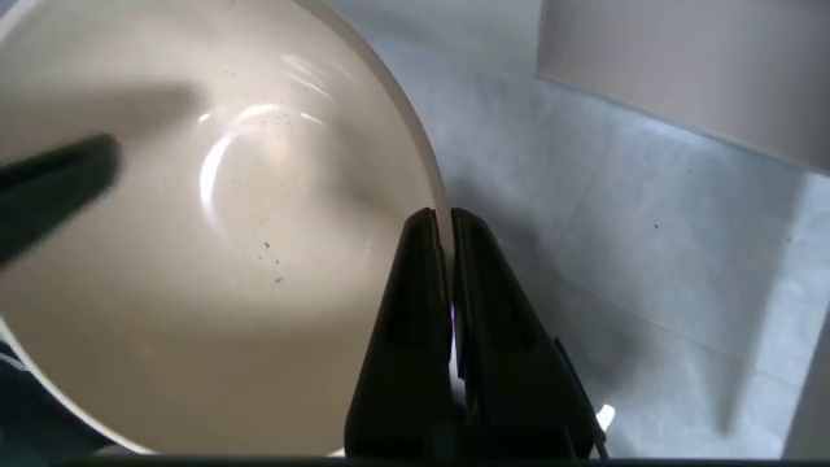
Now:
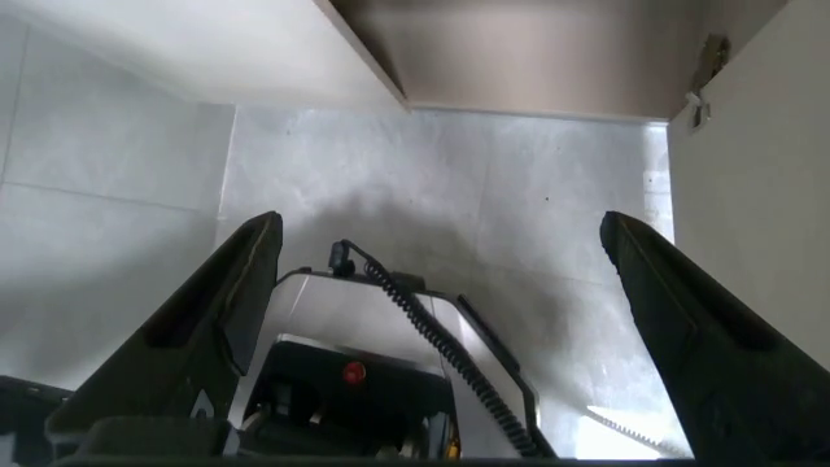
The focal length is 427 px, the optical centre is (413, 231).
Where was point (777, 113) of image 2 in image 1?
out of view
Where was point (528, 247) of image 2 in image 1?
[616, 274]
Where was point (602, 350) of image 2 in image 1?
[665, 408]
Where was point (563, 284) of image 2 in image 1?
[644, 327]
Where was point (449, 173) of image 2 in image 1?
[547, 163]
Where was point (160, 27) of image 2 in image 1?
out of view
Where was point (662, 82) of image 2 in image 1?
out of view
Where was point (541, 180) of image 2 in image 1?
[656, 203]
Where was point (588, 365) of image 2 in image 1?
[642, 416]
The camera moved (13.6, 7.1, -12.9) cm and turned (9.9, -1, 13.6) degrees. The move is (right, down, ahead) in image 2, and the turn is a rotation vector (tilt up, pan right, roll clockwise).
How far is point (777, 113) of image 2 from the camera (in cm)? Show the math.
Same point in image 1: out of view, so can't triangulate
Estimated depth ≈ 32.2 cm
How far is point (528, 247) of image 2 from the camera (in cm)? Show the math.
Same point in image 1: (616, 274)
Lens distortion: small
With the camera's turn undone = (616, 274) rotated by (-9.9, 1, -13.6) degrees = (643, 298)
Shift in x = 643 − 528 = 115 px
Pixels from centre = 643 − 413 = 230 px
Depth = (focal length × move right − pixels from centre × move ahead) ÷ shift = (427 × 13.6 − 230 × (-12.9)) ÷ 115 = (5807.2 − (-2967)) ÷ 115 = 8774.2 ÷ 115 = 76.3 cm
